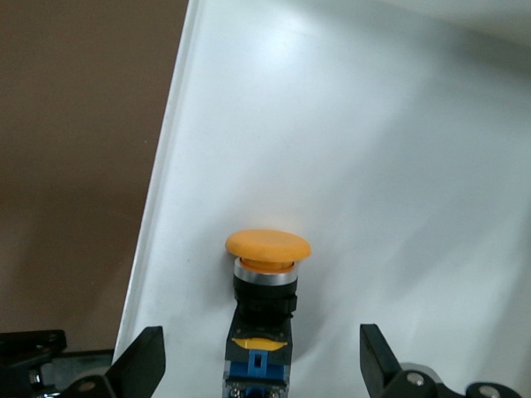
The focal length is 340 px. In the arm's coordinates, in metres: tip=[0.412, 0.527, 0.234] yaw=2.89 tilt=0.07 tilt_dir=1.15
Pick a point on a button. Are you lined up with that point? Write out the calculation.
Button: at (264, 295)
Going straight down, the gripper lands at: (261, 331)
Offset right in the image ≈ 0.001 m
Offset up in the image ≈ 0.016 m
Image right, in the arm's axes = (cos(yaw), sin(yaw)) = (cos(2.89), sin(2.89)) = (-0.969, 0.249)
Image up, in the arm's axes = (-sin(yaw), cos(yaw)) = (-0.249, -0.969)
Move = offset right * image right + offset up * image up = 0.001 * (-0.969, 0.249) + 0.016 * (-0.249, -0.969) = (-0.005, -0.015) m
Target = tip + move = (0.412, 0.527) + (-0.005, -0.015) = (0.407, 0.512) m
Distance to move = sqrt((-0.005)^2 + (-0.015)^2) = 0.016 m
Lined up (within 0.02 m)? 0.016 < 0.02, so yes
